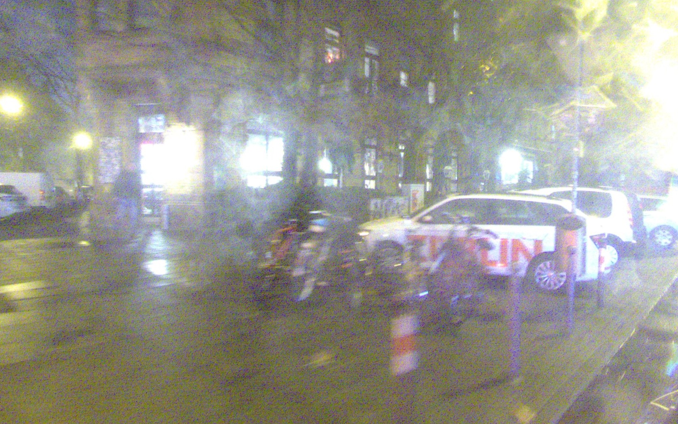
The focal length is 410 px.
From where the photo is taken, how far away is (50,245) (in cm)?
875

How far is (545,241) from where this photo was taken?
20.8ft

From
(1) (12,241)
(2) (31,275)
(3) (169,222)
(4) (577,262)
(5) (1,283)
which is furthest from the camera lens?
(3) (169,222)

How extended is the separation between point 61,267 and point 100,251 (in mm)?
1496

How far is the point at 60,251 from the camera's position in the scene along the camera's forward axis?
789 centimetres

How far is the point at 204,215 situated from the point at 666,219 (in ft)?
43.6

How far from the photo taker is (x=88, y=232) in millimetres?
11091

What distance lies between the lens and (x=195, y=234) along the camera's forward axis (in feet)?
34.3

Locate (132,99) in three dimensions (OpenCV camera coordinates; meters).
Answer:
(-6.27, -3.29, 12.35)

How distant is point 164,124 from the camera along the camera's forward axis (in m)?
12.1

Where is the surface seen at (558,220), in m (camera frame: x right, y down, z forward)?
(2.81, 0.10, 5.37)

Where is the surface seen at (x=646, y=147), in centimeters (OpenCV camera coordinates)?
(4782, -970, 6504)

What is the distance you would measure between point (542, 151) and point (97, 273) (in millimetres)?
32335

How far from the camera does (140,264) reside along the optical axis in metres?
6.89

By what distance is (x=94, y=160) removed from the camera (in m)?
12.7

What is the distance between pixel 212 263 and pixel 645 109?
7385cm

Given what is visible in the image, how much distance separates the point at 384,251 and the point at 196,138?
747 centimetres

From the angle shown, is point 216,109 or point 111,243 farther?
point 216,109

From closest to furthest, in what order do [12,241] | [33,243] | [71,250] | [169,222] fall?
[71,250], [33,243], [12,241], [169,222]

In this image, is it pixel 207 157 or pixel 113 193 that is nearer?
pixel 113 193

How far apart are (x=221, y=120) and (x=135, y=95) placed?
105 inches

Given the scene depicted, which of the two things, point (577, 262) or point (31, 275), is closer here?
point (577, 262)

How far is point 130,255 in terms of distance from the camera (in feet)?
25.3
